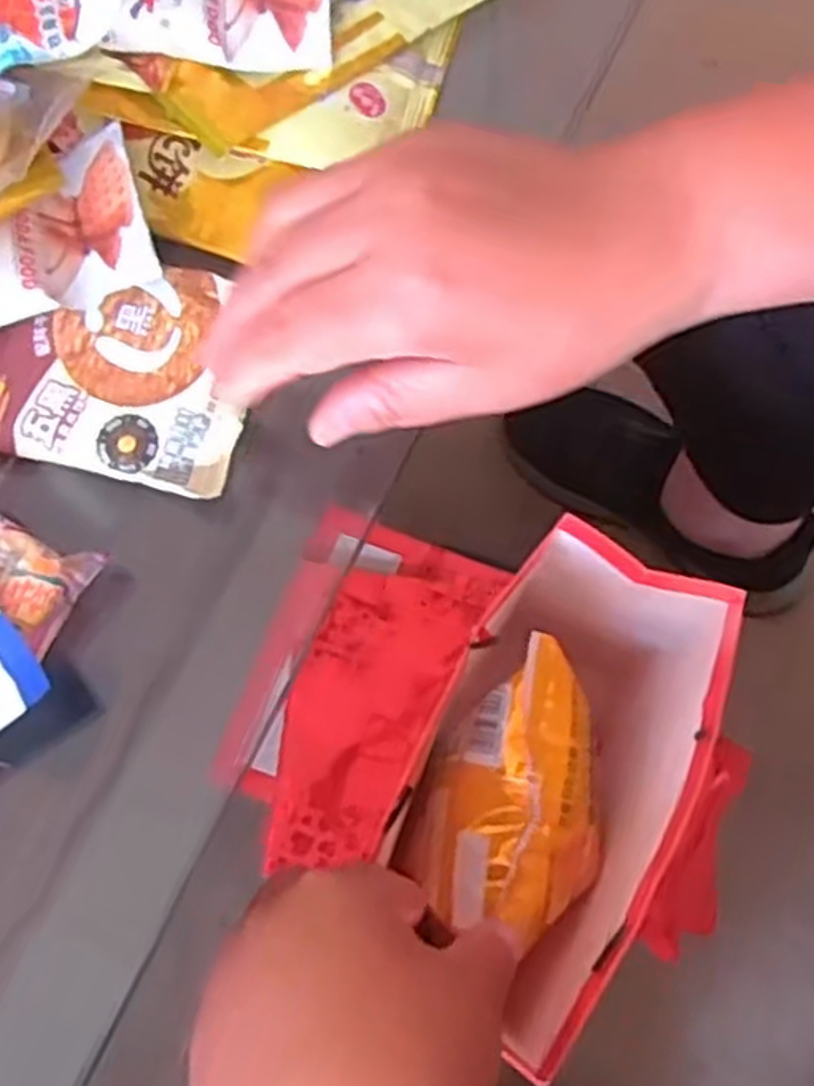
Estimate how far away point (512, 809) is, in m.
0.419
